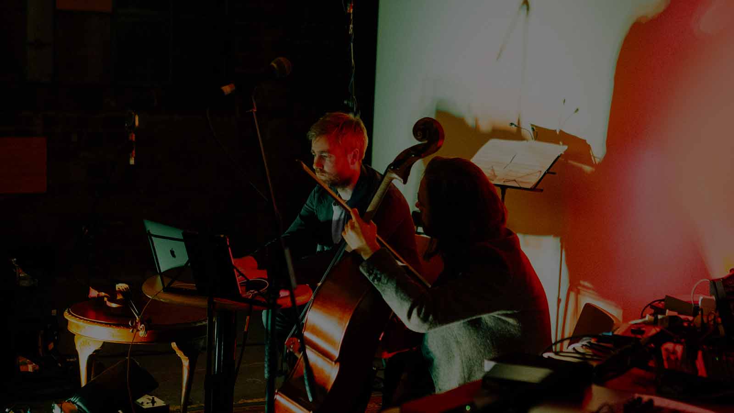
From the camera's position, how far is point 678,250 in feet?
9.61

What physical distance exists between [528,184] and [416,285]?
4.88 ft

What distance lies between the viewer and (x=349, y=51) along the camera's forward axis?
5.68 meters

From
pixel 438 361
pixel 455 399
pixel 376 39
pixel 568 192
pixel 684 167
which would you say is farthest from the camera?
pixel 376 39

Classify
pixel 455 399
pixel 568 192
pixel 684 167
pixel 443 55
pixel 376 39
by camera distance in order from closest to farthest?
pixel 455 399 < pixel 684 167 < pixel 568 192 < pixel 443 55 < pixel 376 39

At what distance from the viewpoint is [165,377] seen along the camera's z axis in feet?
12.5

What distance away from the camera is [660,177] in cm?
302

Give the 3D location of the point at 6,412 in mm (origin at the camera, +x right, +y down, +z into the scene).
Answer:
(-1526, 870, 2973)

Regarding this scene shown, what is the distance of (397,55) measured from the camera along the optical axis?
5.30 metres

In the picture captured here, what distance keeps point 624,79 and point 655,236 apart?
0.73 m

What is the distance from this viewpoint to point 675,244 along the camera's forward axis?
2.95 m

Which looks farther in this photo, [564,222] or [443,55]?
[443,55]

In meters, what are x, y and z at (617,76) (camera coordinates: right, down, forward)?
(1.16, -0.60, 3.25)

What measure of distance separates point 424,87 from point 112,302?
2782 millimetres

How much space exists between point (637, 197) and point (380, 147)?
276 centimetres

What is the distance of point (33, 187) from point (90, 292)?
2478 mm

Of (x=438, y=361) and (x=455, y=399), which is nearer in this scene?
(x=455, y=399)

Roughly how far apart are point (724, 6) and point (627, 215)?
3.18 feet

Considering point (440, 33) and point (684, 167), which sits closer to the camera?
point (684, 167)

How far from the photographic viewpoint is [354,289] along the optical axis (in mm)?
2381

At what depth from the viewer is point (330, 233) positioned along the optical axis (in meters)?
3.40

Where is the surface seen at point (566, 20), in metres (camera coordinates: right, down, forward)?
(1.01, -0.94, 3.56)

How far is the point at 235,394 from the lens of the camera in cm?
362
